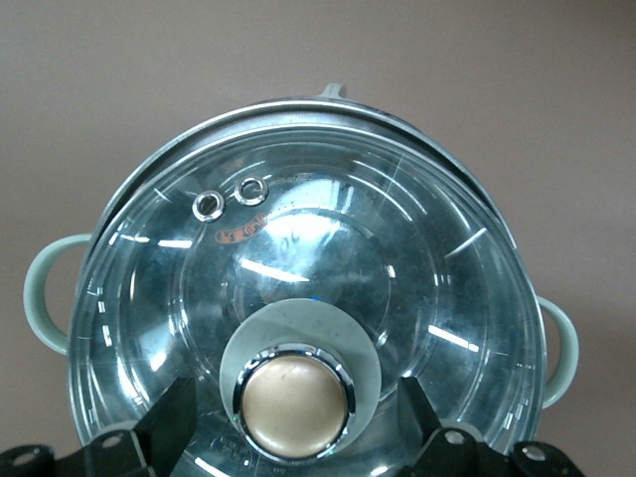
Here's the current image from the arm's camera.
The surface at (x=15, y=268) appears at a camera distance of 13.1 in.
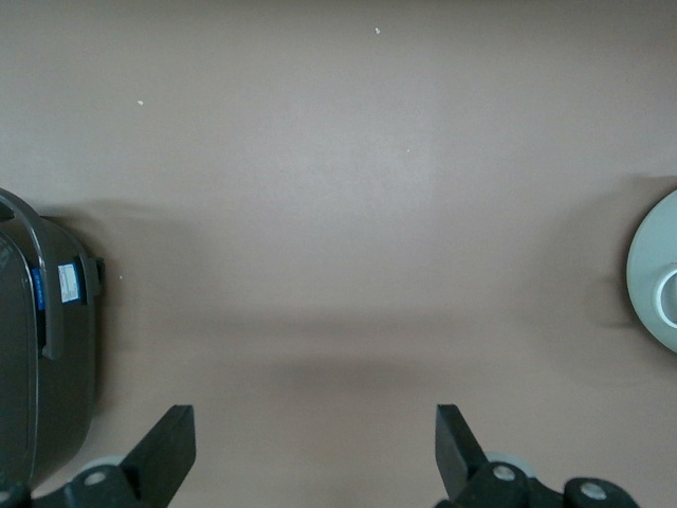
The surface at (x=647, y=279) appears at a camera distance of 20.0 in.
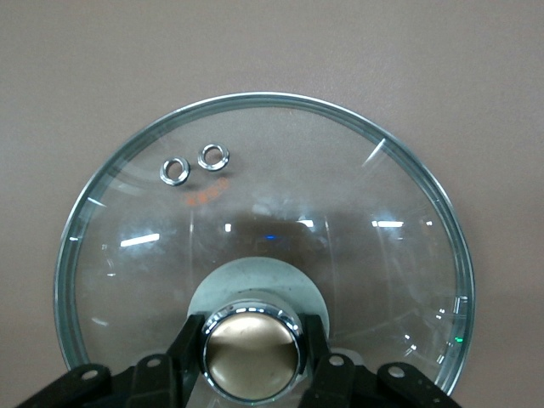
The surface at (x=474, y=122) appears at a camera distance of 7.3 in.
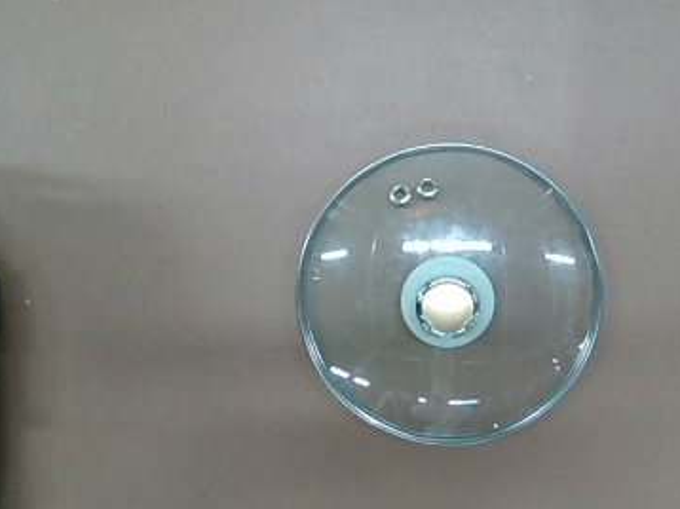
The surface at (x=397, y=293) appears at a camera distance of 23.0 in.
